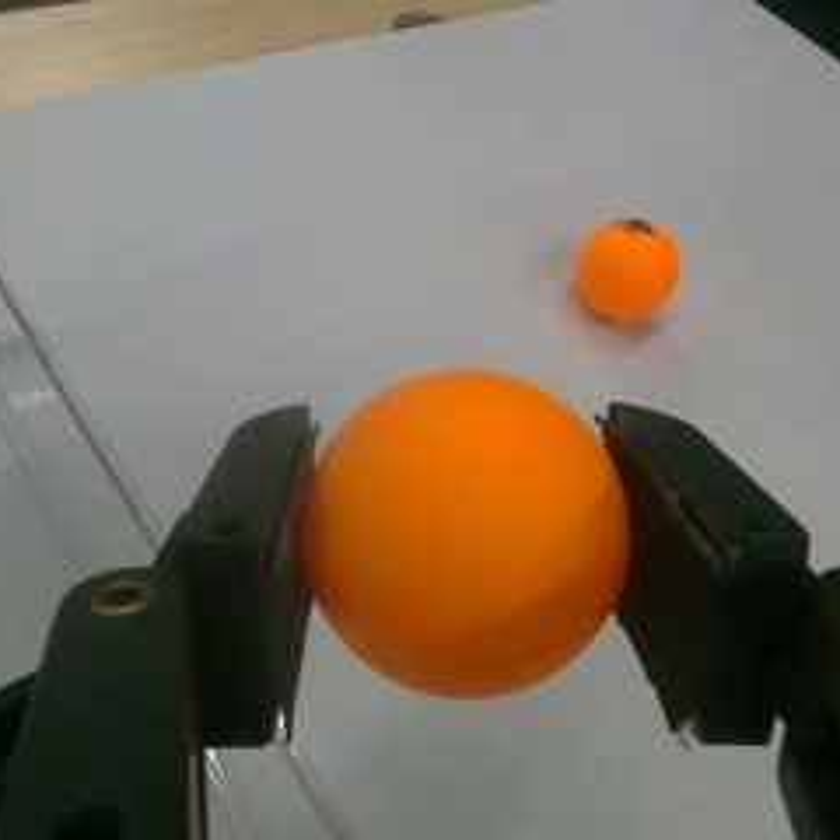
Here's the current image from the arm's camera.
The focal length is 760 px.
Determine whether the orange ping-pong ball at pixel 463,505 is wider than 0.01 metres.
Yes.

